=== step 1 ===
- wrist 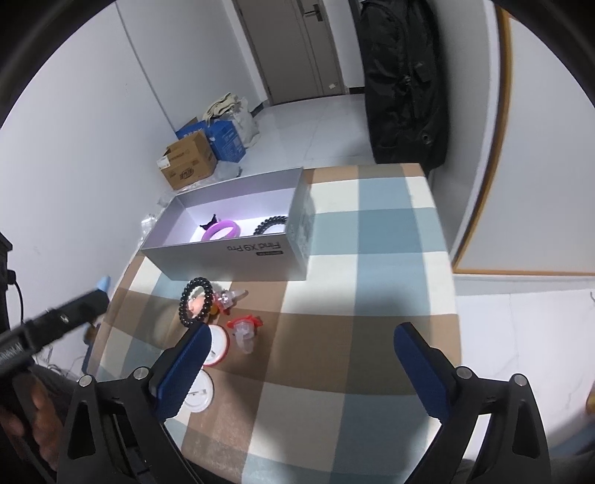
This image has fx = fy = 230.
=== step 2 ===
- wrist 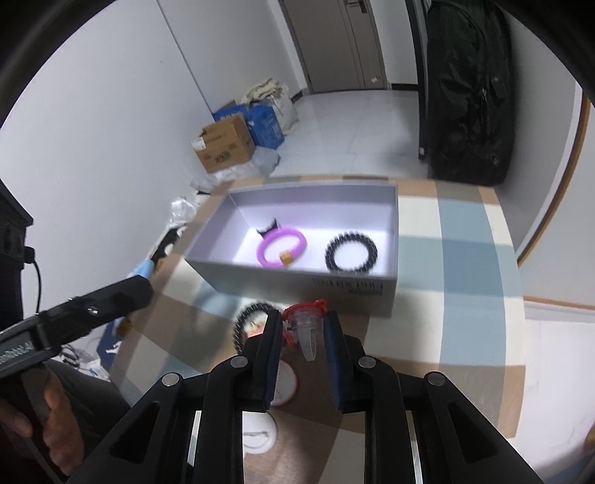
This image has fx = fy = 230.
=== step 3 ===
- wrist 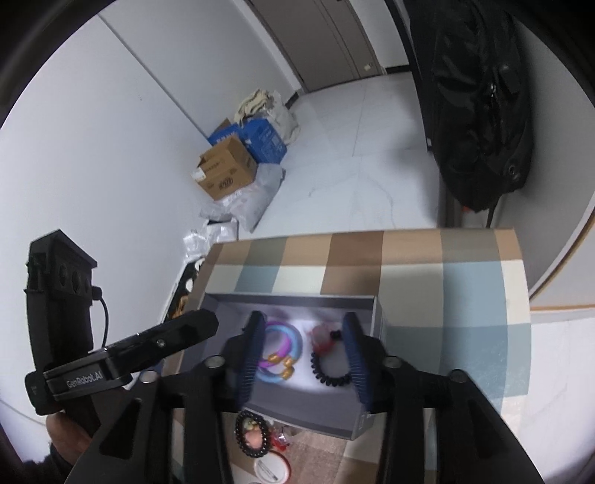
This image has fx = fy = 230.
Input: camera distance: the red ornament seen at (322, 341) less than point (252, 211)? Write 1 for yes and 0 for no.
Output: 1
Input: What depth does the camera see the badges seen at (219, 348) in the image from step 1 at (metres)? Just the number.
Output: 0.186
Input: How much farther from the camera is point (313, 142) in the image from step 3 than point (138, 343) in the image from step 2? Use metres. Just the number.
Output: 1.064
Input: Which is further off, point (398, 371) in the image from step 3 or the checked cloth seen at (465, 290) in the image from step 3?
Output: checked cloth seen at (465, 290) in the image from step 3
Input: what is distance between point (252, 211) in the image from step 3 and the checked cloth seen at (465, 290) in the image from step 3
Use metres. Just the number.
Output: 0.979
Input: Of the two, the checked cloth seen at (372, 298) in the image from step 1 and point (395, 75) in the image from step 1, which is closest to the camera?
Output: checked cloth seen at (372, 298) in the image from step 1
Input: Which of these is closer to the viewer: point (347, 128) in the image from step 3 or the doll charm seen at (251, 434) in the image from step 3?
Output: doll charm seen at (251, 434) in the image from step 3
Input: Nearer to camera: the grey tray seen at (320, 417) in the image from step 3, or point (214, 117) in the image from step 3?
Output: grey tray seen at (320, 417) in the image from step 3
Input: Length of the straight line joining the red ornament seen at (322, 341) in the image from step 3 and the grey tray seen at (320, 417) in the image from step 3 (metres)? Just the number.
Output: 0.074
